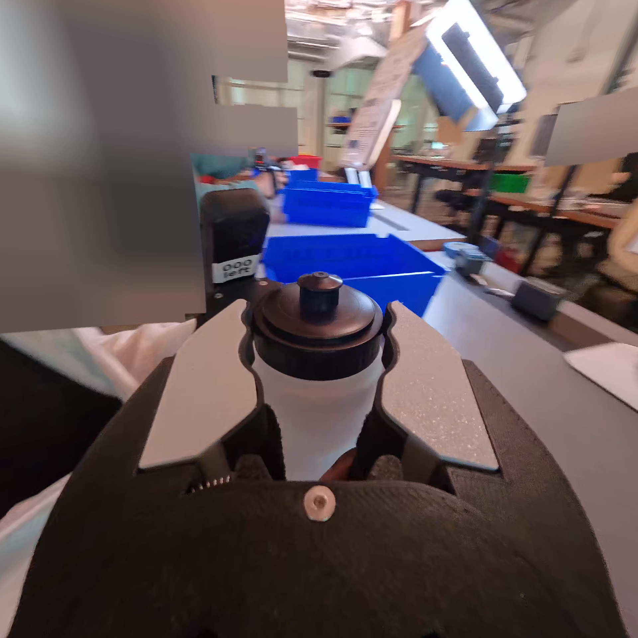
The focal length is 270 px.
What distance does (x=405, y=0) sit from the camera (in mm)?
3729

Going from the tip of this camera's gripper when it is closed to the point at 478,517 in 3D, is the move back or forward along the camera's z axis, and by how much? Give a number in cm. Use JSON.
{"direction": "back", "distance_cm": 9.5}

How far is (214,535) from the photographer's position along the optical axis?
0.05m

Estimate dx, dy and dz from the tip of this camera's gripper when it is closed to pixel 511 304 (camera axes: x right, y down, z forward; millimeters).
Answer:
(408, -21, 419)

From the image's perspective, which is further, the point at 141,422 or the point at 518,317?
the point at 518,317

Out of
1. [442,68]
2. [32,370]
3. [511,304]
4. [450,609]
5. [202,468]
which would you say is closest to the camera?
[450,609]

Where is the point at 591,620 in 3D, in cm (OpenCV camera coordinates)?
(4.2, 4.6, 4.1)

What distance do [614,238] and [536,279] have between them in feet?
0.49

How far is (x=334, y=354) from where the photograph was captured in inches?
4.43

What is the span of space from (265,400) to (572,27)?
20.813 ft

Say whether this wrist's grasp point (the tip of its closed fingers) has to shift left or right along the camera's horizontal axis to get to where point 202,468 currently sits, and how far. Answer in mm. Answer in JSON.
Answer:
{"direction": "left", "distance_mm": 25}

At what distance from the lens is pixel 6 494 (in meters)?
0.17

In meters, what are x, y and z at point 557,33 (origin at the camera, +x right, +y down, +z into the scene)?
(3.402, -4.074, 3.814)

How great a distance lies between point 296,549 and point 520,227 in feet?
8.23

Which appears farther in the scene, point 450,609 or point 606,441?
point 606,441

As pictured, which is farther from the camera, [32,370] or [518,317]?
[518,317]

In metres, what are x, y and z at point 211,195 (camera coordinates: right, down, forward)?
(-0.066, -0.077, 0.166)

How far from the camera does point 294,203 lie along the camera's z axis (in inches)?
32.98

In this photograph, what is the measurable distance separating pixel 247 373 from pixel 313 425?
23.6cm

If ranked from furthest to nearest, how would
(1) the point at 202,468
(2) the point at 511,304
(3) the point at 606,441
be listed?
(2) the point at 511,304, (3) the point at 606,441, (1) the point at 202,468

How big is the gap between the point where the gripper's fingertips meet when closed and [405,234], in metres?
0.79

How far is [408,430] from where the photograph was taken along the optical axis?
6.8 centimetres

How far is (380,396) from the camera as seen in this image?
0.08 metres

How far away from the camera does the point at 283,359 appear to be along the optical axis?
11.5 centimetres

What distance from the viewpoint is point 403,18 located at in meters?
4.07

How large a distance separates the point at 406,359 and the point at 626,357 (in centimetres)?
58.2

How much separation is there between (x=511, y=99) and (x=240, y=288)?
0.88 m
